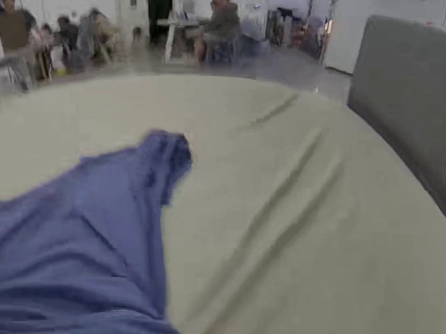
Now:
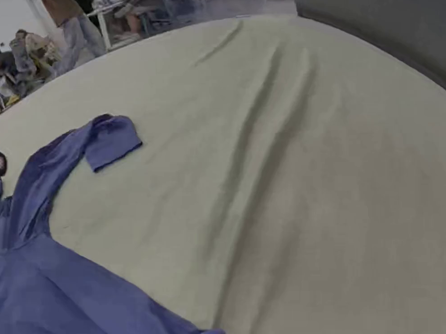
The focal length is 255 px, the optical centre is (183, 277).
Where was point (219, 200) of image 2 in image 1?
[220, 269]
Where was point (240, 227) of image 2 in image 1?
[229, 298]
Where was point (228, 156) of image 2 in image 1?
[239, 233]
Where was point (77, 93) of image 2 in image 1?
[128, 106]
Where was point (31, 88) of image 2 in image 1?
[81, 68]
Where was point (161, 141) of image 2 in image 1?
[190, 196]
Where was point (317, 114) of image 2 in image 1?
[324, 218]
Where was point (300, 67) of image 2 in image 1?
[328, 165]
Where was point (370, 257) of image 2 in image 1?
out of view
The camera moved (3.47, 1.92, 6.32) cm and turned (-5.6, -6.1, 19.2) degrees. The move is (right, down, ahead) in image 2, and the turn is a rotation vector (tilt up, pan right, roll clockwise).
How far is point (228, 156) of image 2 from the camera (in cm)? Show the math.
Same point in image 1: (239, 233)
Lens distortion: too large to triangulate
Depth by eye ≈ 28.8 cm
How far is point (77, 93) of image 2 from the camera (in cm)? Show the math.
Same point in image 1: (128, 106)
Lens distortion: too large to triangulate
Depth by eye ≈ 59.7 cm
